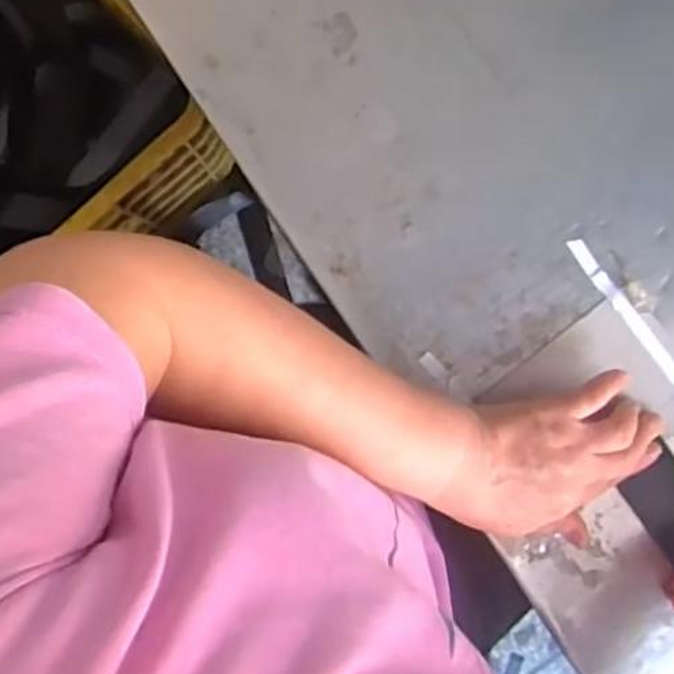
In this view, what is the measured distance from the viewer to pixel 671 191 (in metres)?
0.460

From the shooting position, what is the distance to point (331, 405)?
368 millimetres

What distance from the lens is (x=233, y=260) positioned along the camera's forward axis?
1.091 meters

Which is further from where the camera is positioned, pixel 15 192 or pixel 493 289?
pixel 15 192

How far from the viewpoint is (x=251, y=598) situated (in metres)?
0.224

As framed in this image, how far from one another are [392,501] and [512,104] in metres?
0.248

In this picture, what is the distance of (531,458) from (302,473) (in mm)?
168

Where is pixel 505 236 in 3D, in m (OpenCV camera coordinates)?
(0.103, -0.062, 0.462)

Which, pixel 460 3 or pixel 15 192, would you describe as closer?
pixel 460 3

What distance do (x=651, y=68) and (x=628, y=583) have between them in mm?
318

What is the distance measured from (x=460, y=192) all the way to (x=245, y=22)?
0.166 m

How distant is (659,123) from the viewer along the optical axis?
1.496 feet

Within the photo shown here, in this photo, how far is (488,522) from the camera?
1.391ft

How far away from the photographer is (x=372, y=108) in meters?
0.459

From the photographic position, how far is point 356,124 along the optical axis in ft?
1.509

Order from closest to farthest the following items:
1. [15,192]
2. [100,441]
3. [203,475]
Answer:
[100,441]
[203,475]
[15,192]

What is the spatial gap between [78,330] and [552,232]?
30.7 cm

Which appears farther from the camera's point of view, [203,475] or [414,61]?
[414,61]

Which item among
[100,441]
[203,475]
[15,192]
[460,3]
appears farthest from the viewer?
[15,192]

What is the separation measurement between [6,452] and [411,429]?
23.4 centimetres

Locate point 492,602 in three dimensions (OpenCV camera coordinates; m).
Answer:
(0.105, 0.179, 0.513)

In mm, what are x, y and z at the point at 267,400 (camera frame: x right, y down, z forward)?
(-32, 29, 354)

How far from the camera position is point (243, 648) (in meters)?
0.209
